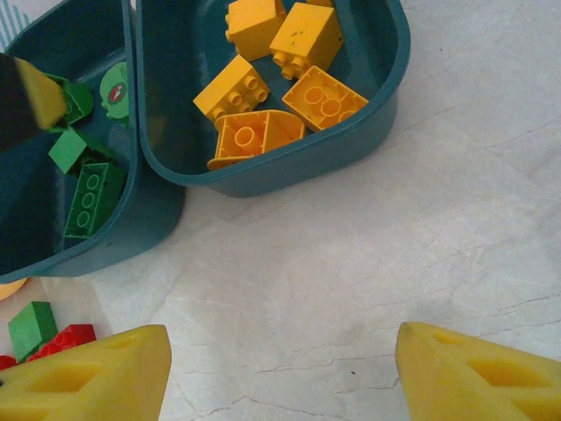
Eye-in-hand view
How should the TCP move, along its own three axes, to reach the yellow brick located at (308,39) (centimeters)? right 1.9 centimeters, up 7.4 centimeters and forward 18.5 centimeters
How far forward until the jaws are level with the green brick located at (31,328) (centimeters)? ~13.9 centimeters
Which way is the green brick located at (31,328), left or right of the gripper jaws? left
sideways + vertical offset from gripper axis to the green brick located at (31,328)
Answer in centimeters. left 20.2 centimeters and down 13.7 centimeters
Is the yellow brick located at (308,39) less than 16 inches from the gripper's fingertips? yep
